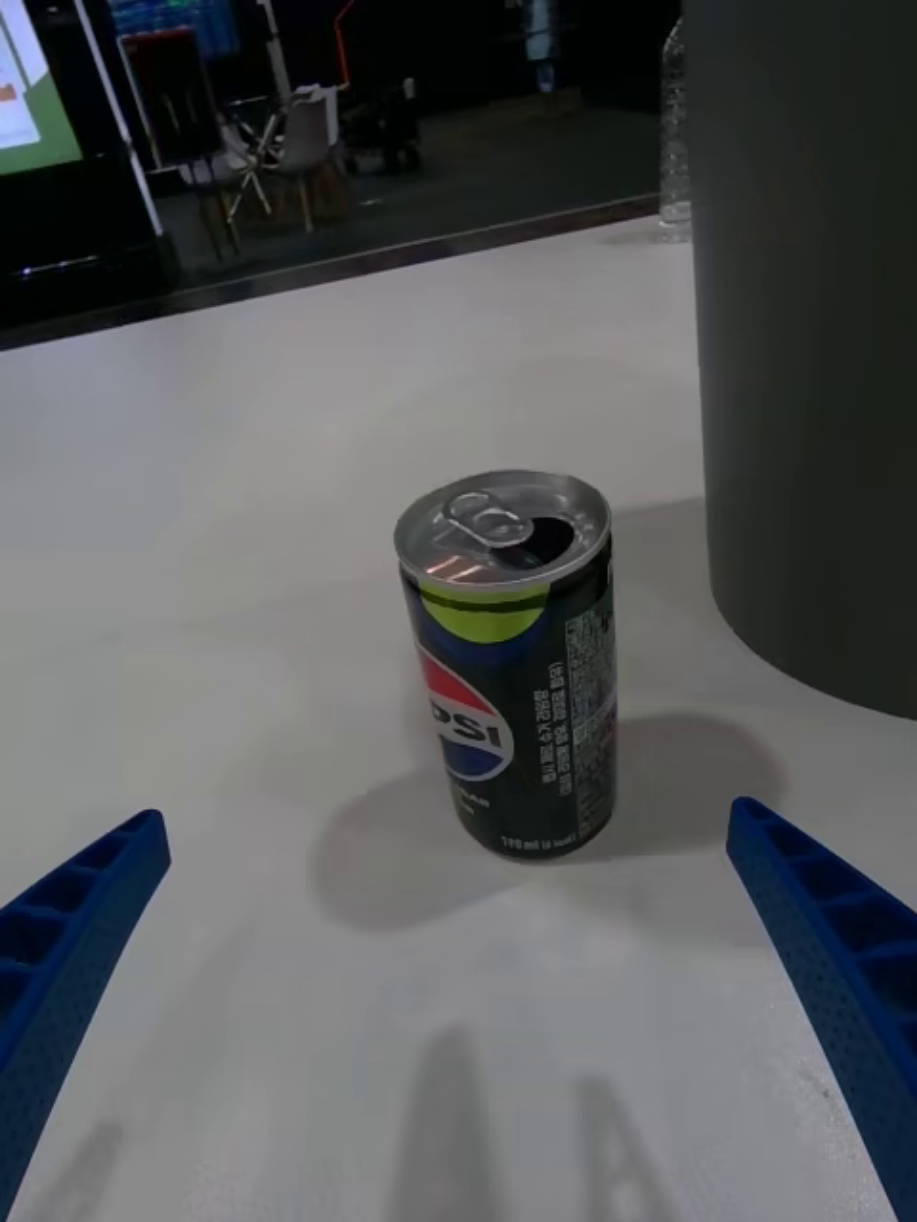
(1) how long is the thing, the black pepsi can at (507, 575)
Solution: 11.4 centimeters
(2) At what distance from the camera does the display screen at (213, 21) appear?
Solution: 382.2 centimeters
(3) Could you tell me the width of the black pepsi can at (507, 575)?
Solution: 4.9 centimeters
